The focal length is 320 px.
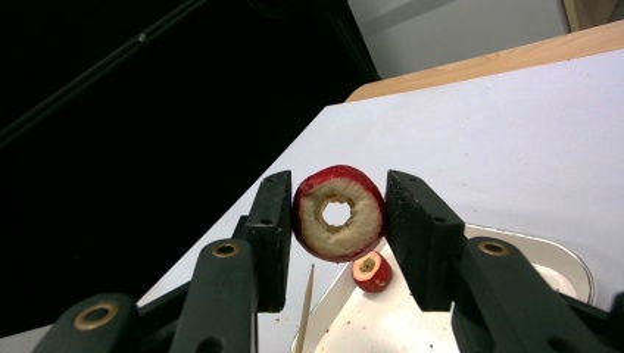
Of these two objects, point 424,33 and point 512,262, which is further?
point 424,33

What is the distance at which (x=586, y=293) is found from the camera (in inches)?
6.05

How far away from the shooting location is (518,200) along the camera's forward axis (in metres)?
0.230

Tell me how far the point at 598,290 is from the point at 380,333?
4.86 inches

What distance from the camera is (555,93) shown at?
0.289 metres

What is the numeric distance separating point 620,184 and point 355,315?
7.54 inches

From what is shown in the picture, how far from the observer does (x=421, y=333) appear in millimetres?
199

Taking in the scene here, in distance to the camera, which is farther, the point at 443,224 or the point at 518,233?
the point at 518,233

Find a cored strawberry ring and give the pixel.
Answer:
[339, 214]

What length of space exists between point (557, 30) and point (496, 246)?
1.482 meters

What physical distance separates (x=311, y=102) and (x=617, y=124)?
114.4 cm

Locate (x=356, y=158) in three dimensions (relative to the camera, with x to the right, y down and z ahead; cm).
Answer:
(6.0, -2.4, 42.1)

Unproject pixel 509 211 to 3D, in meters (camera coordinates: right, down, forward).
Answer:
(0.143, 0.025, 0.229)

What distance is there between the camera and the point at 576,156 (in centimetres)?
22.9

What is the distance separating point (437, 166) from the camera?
1.020ft

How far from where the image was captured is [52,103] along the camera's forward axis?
0.896 m

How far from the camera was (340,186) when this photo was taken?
8.4 centimetres

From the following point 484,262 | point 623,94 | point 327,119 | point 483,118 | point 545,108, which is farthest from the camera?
point 327,119
